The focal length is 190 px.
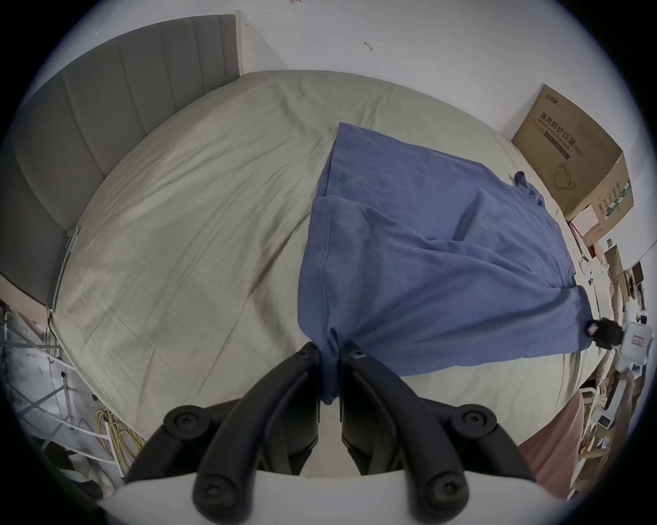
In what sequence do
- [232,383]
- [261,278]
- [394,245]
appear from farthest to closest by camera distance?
1. [394,245]
2. [261,278]
3. [232,383]

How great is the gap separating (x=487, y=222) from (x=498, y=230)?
23 millimetres

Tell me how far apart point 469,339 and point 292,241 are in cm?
19.3

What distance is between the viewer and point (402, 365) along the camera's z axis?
142mm

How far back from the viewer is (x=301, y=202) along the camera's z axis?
196 millimetres

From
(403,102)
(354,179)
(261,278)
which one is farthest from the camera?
(403,102)

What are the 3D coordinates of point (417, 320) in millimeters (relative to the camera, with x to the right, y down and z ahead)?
(77, 50, 152)

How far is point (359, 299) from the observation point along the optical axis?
0.153 metres

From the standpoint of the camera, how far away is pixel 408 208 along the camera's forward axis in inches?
8.08

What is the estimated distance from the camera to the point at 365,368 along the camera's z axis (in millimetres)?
75

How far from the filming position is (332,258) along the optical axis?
0.535ft

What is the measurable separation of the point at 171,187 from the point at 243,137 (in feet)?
0.452

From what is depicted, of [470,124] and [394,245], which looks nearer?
[394,245]

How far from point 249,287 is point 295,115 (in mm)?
336

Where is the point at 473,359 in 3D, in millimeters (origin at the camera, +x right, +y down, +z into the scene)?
(141, 94, 140)

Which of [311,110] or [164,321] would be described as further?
[311,110]

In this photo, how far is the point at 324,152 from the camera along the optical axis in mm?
241

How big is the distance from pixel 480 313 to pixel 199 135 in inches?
19.73

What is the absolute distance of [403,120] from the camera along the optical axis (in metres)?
0.342

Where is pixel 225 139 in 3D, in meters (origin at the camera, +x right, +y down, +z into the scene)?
(-0.168, -0.202, 0.247)

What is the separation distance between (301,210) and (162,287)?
15.9 cm

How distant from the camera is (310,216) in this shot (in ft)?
0.616

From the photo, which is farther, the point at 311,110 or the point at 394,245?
the point at 311,110
